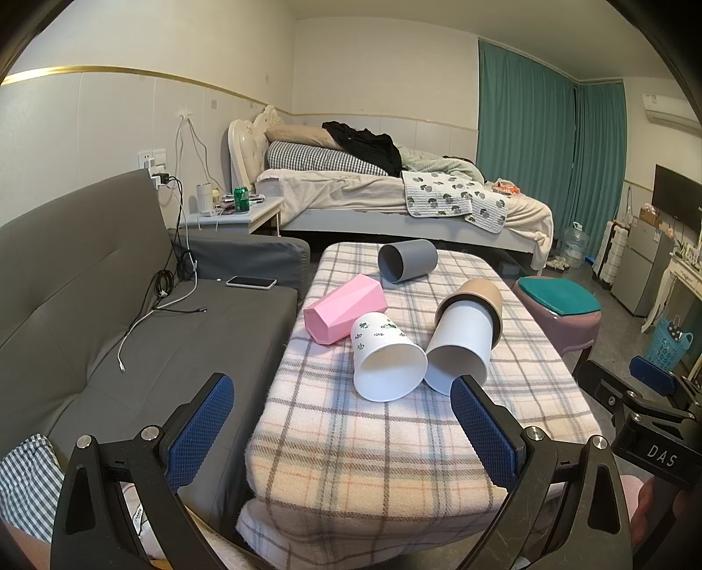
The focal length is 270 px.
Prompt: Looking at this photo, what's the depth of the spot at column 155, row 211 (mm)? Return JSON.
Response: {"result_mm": 746}

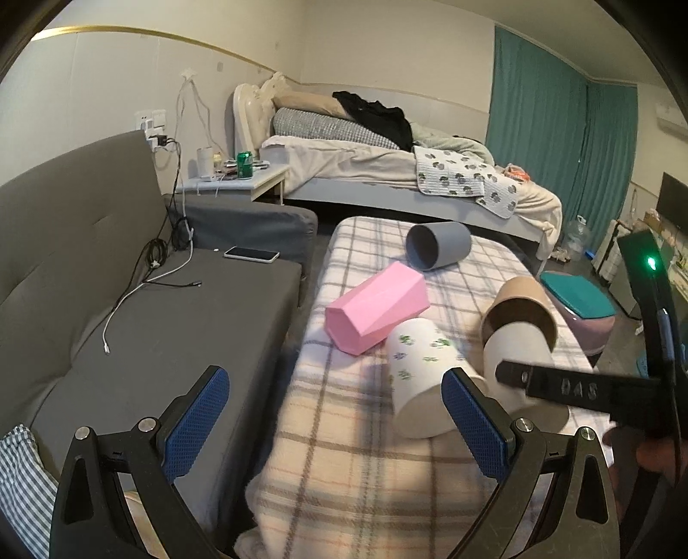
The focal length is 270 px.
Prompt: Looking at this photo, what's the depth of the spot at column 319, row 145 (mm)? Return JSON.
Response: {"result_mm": 1329}

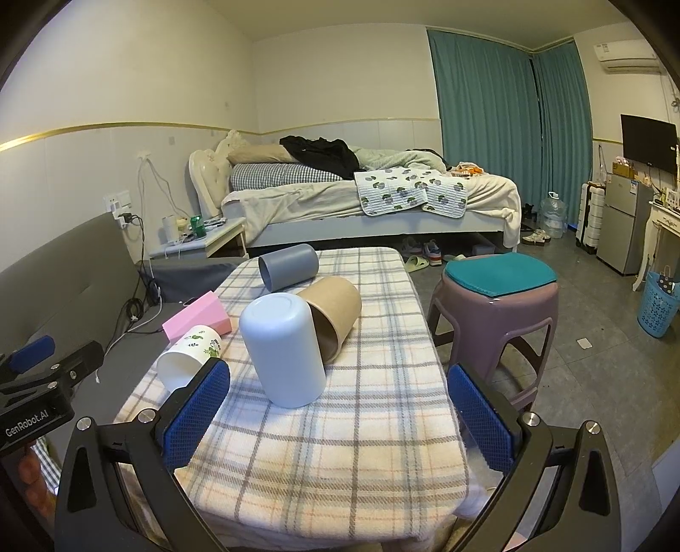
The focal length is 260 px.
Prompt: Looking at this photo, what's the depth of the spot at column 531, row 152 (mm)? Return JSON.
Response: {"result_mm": 2418}

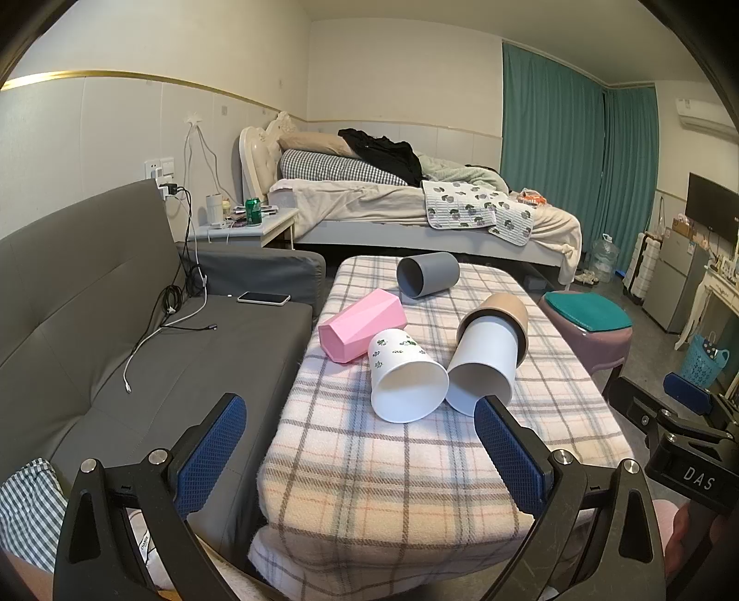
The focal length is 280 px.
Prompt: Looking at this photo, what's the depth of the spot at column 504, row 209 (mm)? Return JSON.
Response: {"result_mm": 1389}

